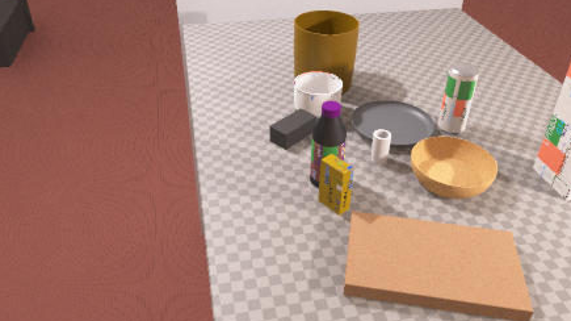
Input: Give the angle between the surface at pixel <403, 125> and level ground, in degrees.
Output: 0
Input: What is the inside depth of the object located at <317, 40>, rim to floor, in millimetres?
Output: 140
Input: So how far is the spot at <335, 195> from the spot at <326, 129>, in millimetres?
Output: 103
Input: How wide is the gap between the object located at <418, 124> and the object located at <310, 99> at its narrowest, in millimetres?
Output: 30
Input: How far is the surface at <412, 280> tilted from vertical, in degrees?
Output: 90
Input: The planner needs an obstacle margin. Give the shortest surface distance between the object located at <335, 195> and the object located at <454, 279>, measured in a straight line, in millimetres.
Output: 20
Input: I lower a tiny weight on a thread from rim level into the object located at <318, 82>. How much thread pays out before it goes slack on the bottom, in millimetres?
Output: 66
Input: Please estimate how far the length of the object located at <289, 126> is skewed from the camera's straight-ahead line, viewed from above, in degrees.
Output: 42
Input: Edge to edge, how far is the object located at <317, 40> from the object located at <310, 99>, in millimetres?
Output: 15
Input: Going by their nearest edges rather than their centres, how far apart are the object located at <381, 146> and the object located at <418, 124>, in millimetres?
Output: 14
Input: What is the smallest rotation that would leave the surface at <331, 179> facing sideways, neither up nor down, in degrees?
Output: 0
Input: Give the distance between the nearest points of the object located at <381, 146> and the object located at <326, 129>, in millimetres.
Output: 74
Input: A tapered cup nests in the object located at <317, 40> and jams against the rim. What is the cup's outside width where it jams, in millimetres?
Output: 135
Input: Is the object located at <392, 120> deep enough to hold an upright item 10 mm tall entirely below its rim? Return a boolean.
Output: True
